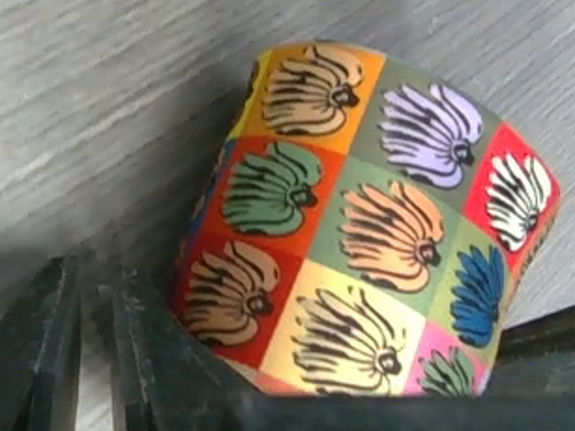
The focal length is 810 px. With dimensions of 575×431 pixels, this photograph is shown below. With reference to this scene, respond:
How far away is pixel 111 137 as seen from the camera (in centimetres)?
15.1

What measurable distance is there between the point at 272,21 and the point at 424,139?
51mm

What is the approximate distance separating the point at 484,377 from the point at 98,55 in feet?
0.29

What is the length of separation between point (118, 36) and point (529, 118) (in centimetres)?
16.2

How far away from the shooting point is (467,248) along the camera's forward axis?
0.484ft

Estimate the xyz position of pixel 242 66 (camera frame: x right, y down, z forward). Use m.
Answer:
(-0.010, -0.032, 0.174)

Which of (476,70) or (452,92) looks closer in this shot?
(452,92)

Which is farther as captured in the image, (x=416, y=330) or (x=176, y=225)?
(x=176, y=225)

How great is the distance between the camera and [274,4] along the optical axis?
7.02 inches

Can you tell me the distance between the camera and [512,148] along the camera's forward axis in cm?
15.5

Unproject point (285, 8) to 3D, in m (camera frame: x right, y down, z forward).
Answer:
(-0.001, -0.046, 0.181)

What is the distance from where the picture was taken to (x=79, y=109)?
0.474 ft

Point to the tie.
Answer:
(368, 223)

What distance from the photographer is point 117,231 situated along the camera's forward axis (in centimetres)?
15.6

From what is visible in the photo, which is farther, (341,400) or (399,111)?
(399,111)

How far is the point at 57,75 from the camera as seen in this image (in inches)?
5.51

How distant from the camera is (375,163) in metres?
0.14

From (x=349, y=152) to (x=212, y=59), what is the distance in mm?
42
